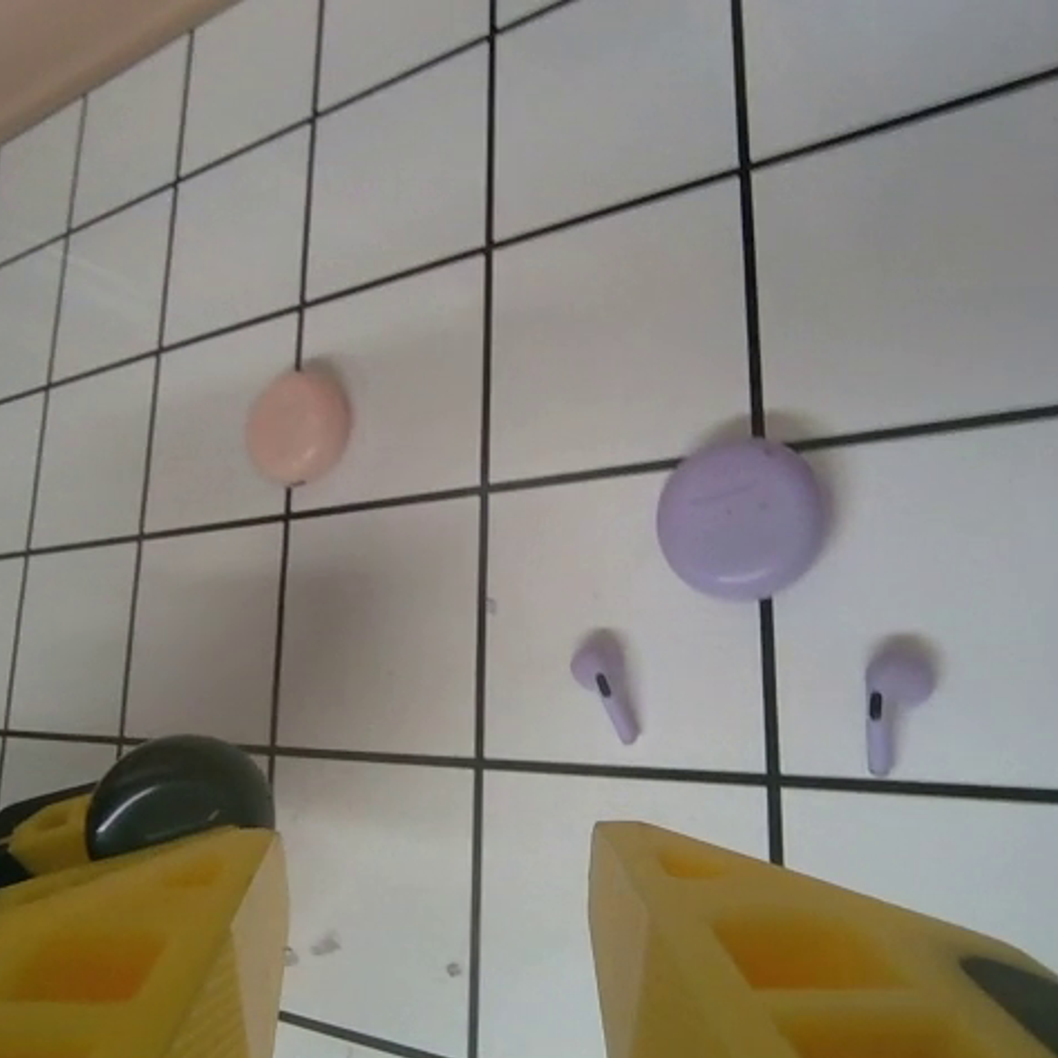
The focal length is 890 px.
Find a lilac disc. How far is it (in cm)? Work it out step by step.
Location: (741, 517)
Edges: (656, 518), (828, 518)
Size in pixels = 828 - 656 = 172 px
True size: about 4.9 cm
Distance = focal length * true size / size in pixels = 890 * 4.9 / 172 = 25.4 cm
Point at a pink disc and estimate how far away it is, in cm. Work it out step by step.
Location: (298, 426)
Edges: (281, 373), (316, 479)
Size in pixels = sqrt((316 - 281)^2 + (479 - 373)^2) = 112 px
True size: about 5.0 cm
Distance = focal length * true size / size in pixels = 890 * 5.0 / 112 = 39.7 cm
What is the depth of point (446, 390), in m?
0.351
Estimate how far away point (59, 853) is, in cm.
23.1
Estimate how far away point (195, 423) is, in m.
0.436
